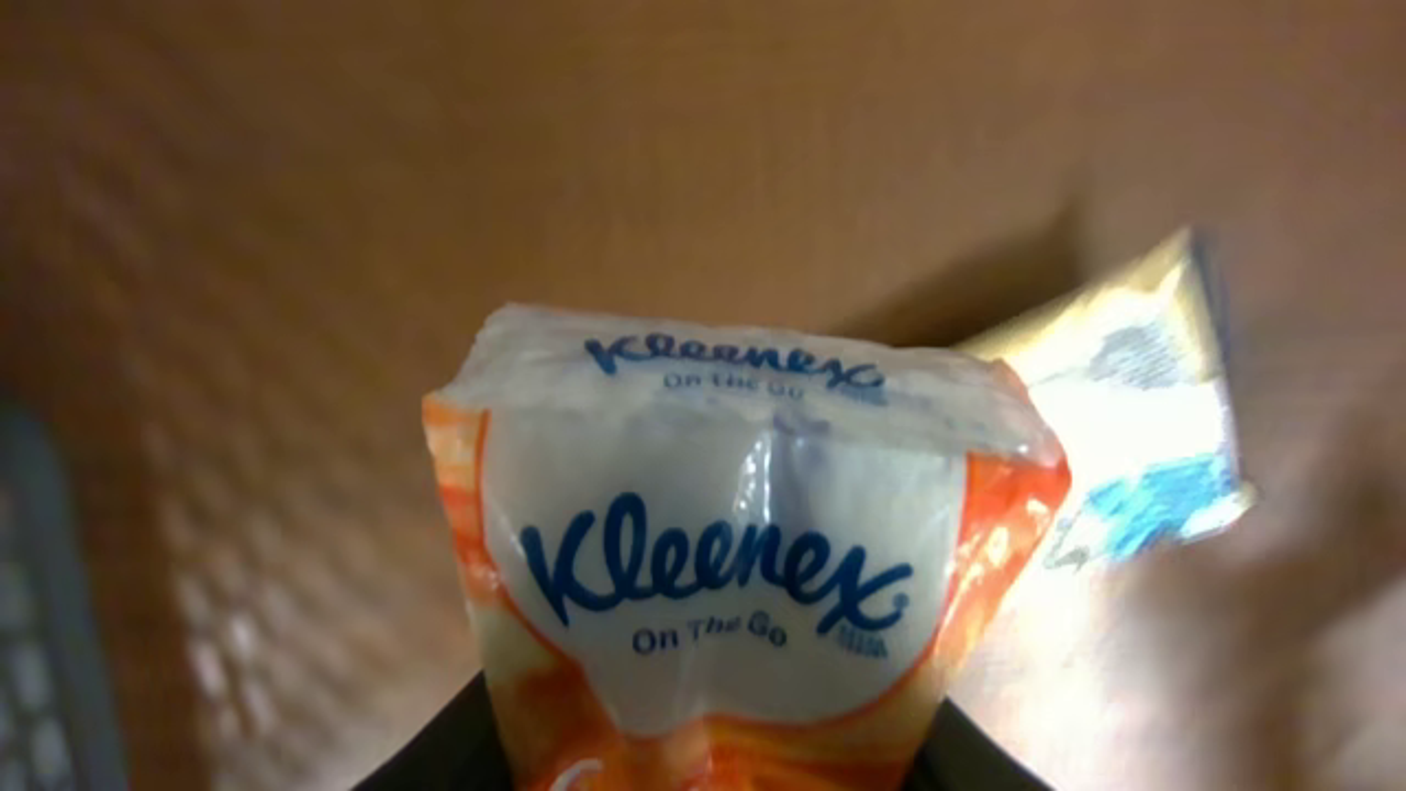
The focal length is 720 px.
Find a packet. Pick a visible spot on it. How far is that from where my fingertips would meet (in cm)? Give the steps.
Where the fingertips would meet: at (697, 650), depth ≈ 9.5 cm
Packet: at (1110, 352), depth ≈ 31.6 cm
Ahead = object depth - fingertip depth = 31.6 - 9.5 = 22.1 cm
Right of the fingertips ≈ 18.2 cm
Down from the fingertips ≈ -5.4 cm
Distance = √(ahead² + right² + down²) = √(22.1² + 18.2² + (-5.4)²) = 29.1 cm
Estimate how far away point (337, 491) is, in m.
0.34
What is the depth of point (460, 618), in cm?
36.1
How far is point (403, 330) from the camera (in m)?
0.33
